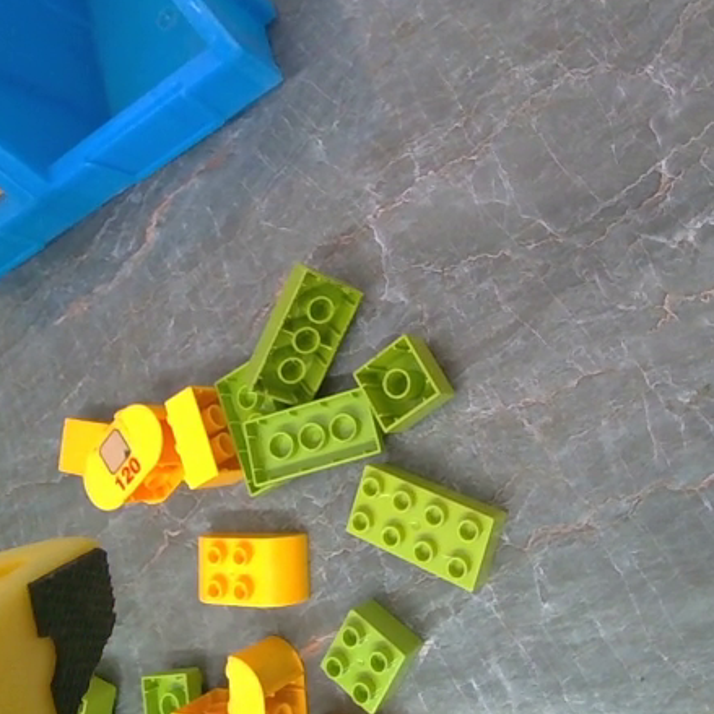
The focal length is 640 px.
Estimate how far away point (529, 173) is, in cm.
29.1
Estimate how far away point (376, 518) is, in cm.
28.0
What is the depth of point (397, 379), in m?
0.288
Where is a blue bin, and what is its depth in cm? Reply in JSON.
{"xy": [65, 65], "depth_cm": 39.4}
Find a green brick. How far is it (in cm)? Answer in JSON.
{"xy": [444, 532], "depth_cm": 26.6}
